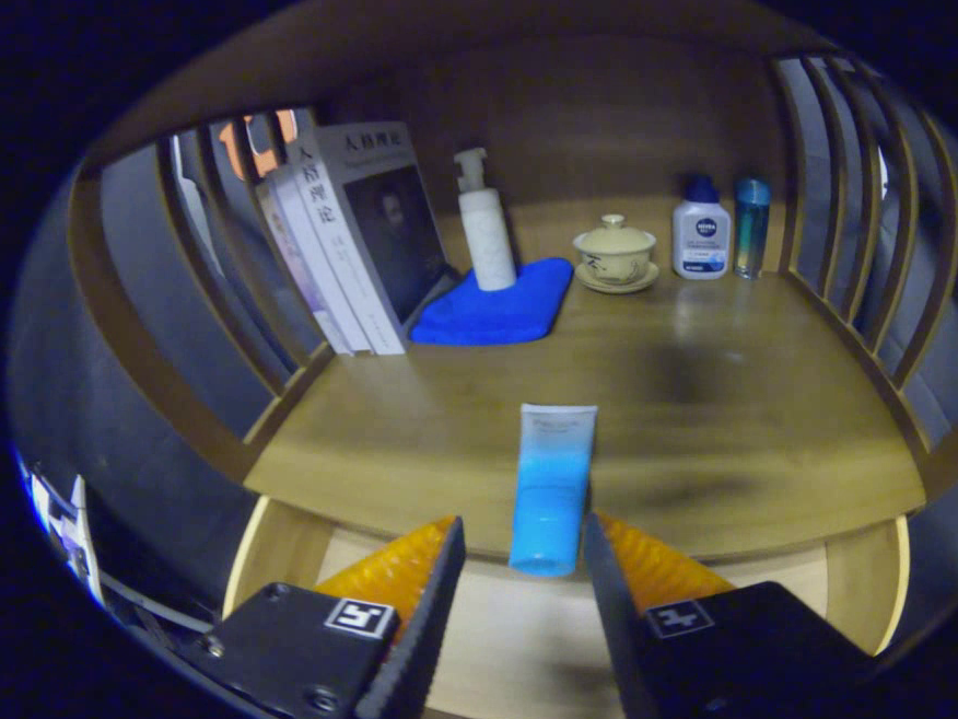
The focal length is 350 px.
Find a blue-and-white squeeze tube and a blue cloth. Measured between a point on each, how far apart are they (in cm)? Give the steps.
Blue-and-white squeeze tube: at (559, 426), depth ≈ 20.2 cm
Blue cloth: at (476, 316), depth ≈ 31.7 cm
Gap in the image plane ≈ 11.8 cm
Depth gap = 31.7 - 20.2 = 11.5 cm
Total distance = √(gap in the image plane² + depth gap²) = √(11.8² + 11.5²) = 16.5 cm
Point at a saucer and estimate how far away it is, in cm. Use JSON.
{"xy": [641, 283], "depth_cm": 32.7}
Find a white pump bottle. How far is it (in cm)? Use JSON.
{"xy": [481, 209], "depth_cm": 31.0}
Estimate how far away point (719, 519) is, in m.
0.149
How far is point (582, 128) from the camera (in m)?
0.263
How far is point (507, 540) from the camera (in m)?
0.164
